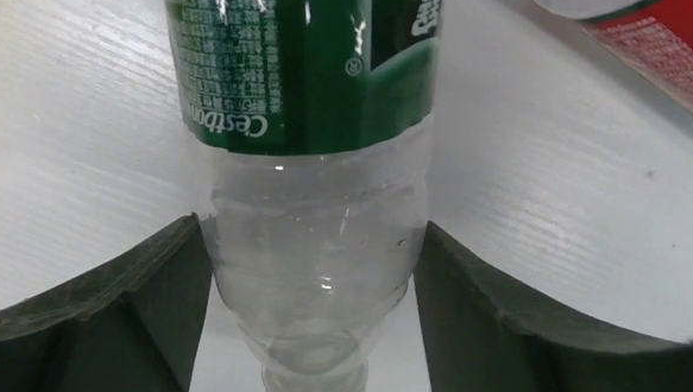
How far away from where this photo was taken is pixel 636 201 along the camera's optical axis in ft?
0.577

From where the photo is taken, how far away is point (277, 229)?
115mm

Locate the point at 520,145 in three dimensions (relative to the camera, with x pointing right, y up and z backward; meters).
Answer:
(0.055, 0.016, -0.164)

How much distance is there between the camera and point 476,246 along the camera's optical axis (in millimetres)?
181

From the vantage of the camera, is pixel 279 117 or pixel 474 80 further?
pixel 474 80

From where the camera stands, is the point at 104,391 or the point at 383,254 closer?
the point at 104,391

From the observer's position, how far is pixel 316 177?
0.106 metres

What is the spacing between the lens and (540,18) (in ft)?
0.477

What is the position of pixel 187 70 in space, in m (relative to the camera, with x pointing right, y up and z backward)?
(-0.031, 0.024, -0.098)

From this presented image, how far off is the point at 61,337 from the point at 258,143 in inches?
1.88

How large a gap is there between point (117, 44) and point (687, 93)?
14.5 centimetres

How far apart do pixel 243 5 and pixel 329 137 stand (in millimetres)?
29

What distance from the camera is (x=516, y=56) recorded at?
0.494 feet

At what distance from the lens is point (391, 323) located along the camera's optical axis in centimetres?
19.6

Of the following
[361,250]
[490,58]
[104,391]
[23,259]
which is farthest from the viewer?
[23,259]

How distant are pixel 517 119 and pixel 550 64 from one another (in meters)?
0.019

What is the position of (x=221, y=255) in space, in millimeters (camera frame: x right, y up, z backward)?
(-31, -15, -127)

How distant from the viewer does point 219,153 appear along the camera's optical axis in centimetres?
10.4

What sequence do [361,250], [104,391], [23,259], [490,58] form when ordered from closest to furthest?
[104,391]
[361,250]
[490,58]
[23,259]

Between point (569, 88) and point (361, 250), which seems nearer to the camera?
point (361, 250)

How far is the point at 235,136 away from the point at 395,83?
3.2 cm

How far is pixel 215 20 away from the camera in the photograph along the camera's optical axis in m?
0.087

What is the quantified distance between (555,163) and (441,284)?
76 millimetres
